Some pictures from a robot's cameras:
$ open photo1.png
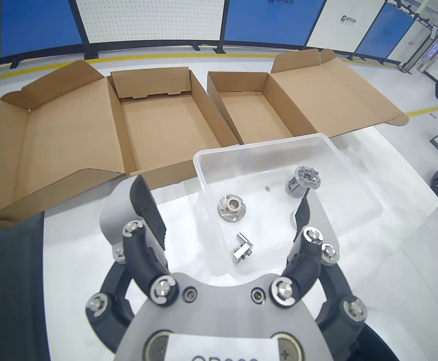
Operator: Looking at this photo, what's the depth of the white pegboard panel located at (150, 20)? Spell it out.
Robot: One thousand four hundred eight millimetres
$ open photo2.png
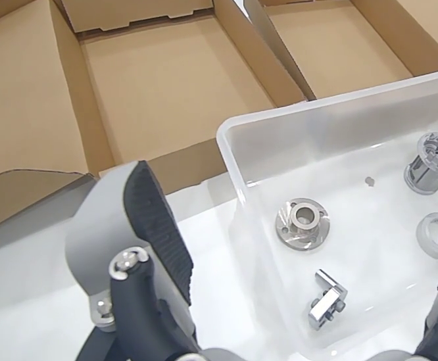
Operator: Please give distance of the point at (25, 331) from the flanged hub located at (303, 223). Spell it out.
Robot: Two hundred sixty-eight millimetres
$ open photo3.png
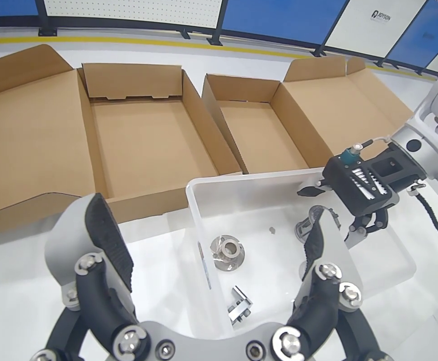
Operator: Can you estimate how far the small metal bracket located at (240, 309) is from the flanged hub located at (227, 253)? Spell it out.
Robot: Eighty-five millimetres
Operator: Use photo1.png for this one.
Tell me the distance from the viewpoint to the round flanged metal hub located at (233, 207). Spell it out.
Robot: Three hundred twenty-eight millimetres
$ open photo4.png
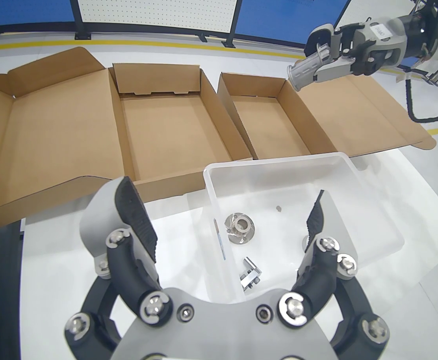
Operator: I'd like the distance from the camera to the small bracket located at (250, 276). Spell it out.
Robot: Two hundred eighty-five millimetres
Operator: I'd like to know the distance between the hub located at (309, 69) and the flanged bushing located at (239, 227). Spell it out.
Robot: Two hundred eighty-one millimetres
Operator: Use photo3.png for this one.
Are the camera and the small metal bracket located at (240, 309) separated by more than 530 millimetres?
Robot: Nope
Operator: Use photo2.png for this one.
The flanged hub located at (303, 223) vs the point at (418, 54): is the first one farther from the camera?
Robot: Nope
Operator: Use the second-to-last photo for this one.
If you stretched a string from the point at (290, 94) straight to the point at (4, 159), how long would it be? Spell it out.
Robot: Five hundred ninety-three millimetres
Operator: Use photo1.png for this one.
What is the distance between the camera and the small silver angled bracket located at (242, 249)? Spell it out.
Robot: Two hundred eighty millimetres
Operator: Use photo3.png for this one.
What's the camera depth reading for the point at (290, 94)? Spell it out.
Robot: Five hundred sixty-two millimetres
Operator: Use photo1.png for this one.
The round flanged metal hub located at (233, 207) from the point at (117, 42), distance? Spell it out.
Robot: Two thousand thirty-three millimetres
